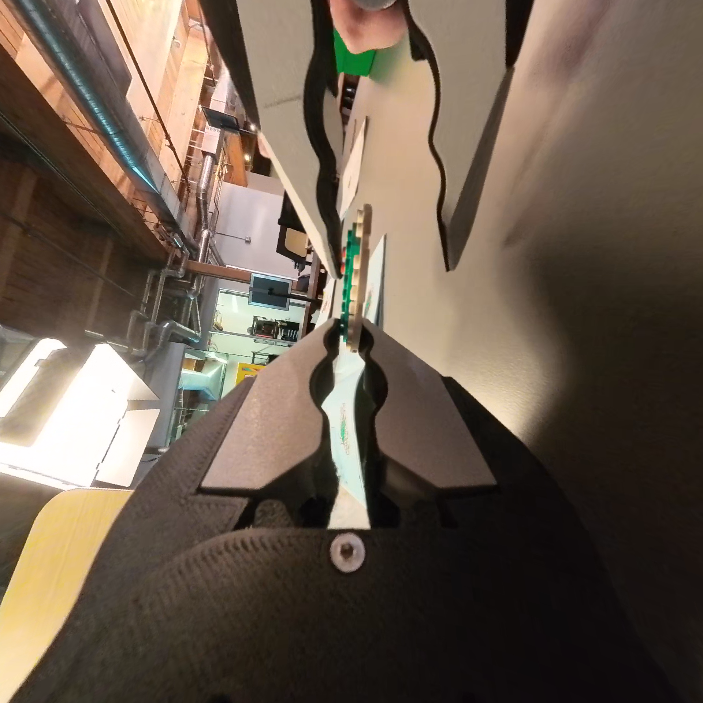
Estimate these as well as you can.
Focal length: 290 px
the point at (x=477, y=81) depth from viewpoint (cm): 9
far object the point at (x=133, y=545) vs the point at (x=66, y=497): point at (x=66, y=497)
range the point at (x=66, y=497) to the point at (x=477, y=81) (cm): 62
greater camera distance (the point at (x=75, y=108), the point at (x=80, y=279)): point at (x=80, y=279)
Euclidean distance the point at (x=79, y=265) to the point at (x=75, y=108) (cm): 156
